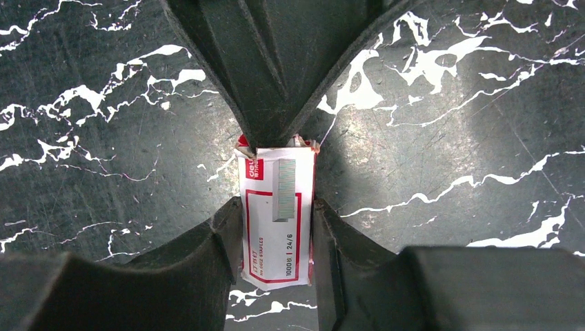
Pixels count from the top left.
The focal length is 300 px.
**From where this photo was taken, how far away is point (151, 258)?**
Point (151, 258) sits about 73 mm away.

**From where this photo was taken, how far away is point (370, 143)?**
Point (370, 143) sits about 147 mm away.

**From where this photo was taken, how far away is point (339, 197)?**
Point (339, 197) sits about 153 mm away.

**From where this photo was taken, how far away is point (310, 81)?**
Point (310, 81) sits about 101 mm away.

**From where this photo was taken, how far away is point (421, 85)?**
Point (421, 85) sits about 141 mm away.

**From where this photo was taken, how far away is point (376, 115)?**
Point (376, 115) sits about 145 mm away.

